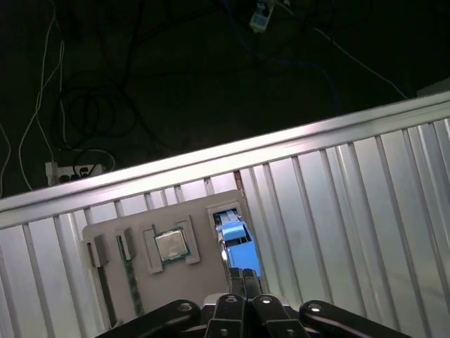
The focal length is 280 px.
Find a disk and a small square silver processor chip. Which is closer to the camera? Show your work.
Disk: at (238, 236), depth ≈ 20.2 cm
Small square silver processor chip: at (170, 245), depth ≈ 33.9 cm
Depths: 20.2 < 33.9
Closer: disk
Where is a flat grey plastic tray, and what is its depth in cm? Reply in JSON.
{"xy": [190, 282], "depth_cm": 34.9}
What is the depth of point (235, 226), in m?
0.209
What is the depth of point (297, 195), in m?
0.369
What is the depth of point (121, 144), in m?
1.184
